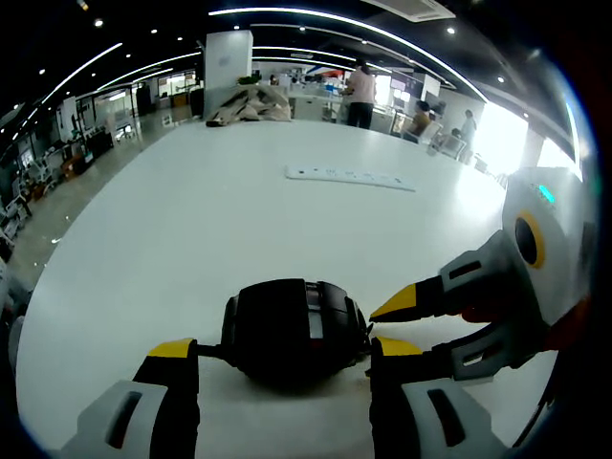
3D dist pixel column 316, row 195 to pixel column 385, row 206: 4.9 in
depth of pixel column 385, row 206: 12.8 in
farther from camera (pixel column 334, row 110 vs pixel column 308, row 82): Pixel column 308, row 82
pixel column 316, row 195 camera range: 12.6 in
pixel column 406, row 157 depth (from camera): 23.6 in
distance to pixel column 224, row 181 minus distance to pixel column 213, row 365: 7.9 in
